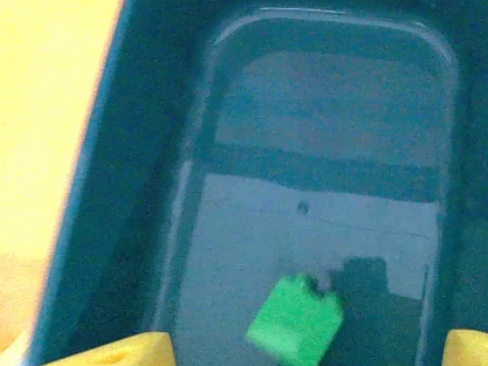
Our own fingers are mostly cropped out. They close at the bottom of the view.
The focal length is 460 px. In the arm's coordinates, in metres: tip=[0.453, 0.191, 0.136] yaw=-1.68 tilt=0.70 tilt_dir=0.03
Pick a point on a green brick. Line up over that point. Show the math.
Green brick: pixel (296, 325)
Spot straight below the gripper: (336, 323)
Offset right in the image ≈ -0.016 m
Offset up in the image ≈ -0.001 m
Image right, in the arm's axes = (cos(yaw), sin(yaw)) = (cos(-1.68), sin(-1.68)) = (-0.109, -0.994)
Image up, in the arm's axes = (-sin(yaw), cos(yaw)) = (0.994, -0.109)
Move = offset right × image right + offset up × image up = -0.016 × (-0.109, -0.994) + (-0.001) × (0.994, -0.109) = (0.001, 0.016) m
New position = tip + move = (0.453, 0.191) + (0.001, 0.016) = (0.454, 0.207) m
Distance to move = √(0.001² + 0.016²) = 0.016 m
Lined up already (within 0.02 m)? 0.016 < 0.02, so yes
